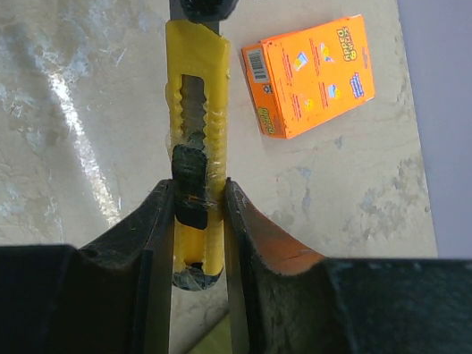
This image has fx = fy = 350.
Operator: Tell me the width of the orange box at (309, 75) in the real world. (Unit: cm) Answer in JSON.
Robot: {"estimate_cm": 10}
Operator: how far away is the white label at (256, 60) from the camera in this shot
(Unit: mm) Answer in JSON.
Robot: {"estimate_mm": 363}
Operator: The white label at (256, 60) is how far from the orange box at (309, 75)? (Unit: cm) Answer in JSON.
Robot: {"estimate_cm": 6}
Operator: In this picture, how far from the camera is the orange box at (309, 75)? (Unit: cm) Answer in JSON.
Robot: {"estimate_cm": 38}
